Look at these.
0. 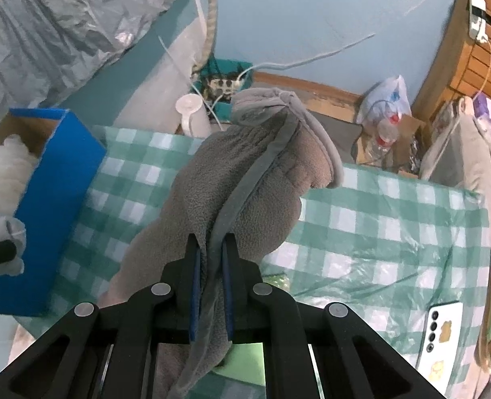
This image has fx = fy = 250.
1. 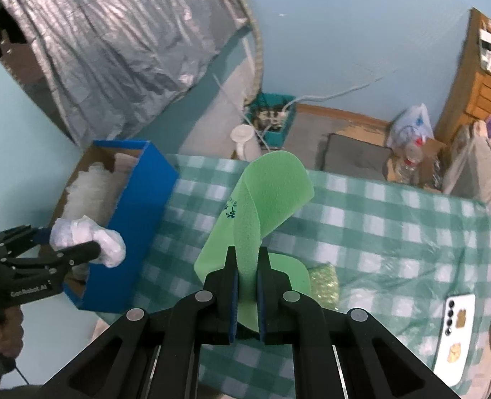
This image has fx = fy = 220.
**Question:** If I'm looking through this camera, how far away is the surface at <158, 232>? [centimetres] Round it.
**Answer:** About 39 cm from the camera.

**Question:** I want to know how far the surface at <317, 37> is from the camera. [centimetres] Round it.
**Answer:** Its depth is about 84 cm.

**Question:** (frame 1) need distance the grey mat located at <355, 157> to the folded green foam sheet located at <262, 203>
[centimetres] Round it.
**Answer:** About 87 cm apart.

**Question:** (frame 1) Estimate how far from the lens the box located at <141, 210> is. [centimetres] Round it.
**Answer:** The box located at <141, 210> sits about 35 cm away.

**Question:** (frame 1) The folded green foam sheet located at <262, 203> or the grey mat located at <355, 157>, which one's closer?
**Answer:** The folded green foam sheet, by the look of it.

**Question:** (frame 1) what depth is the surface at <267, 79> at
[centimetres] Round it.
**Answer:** Close to 122 cm.

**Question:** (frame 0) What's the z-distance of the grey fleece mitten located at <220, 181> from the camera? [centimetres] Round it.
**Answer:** Estimated at 12 cm.

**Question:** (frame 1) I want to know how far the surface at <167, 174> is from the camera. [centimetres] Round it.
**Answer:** Approximately 40 cm.

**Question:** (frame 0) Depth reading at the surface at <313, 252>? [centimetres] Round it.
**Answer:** The depth is 28 cm.

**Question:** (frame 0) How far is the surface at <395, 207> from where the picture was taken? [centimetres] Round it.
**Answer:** That's 29 cm.

